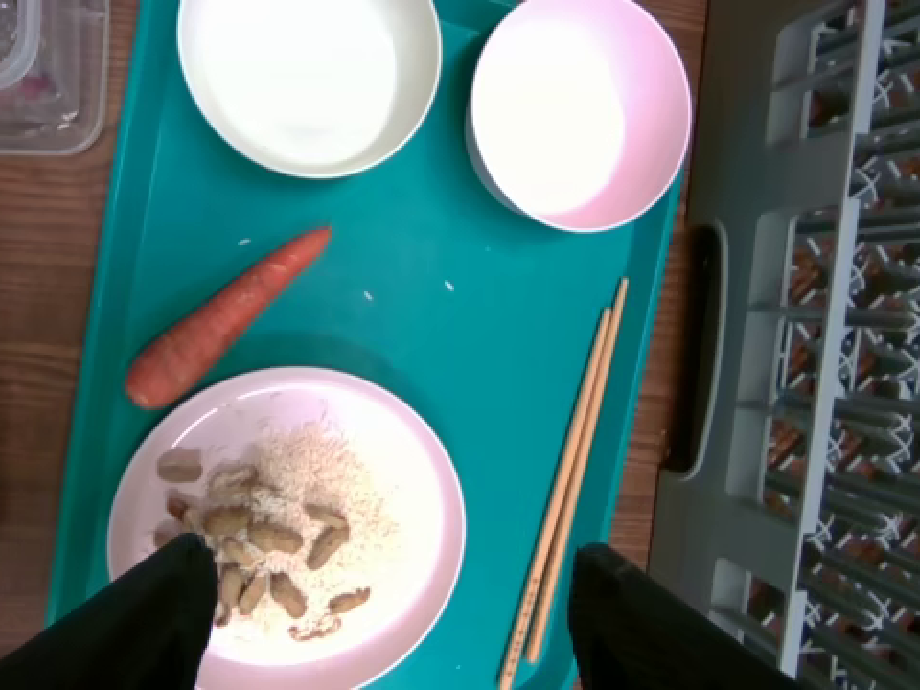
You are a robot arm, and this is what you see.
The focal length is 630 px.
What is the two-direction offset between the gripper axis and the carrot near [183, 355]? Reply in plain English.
To center the carrot near [183, 355] on the tool axis, the gripper moves 4.0 inches to the left and 2.5 inches down.

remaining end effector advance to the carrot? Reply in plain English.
Only counting the approach direction, the carrot is forward of the fingertip plane by 7.7 inches.

